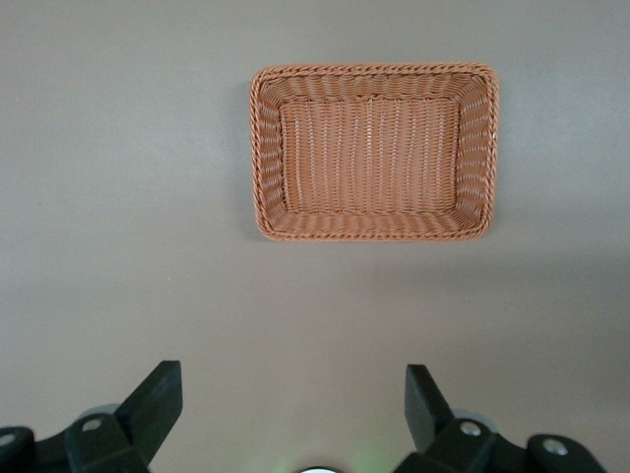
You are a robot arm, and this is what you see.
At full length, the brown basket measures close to 0.342 m.
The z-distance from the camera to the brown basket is 0.592 m.
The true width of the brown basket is 0.243 m.
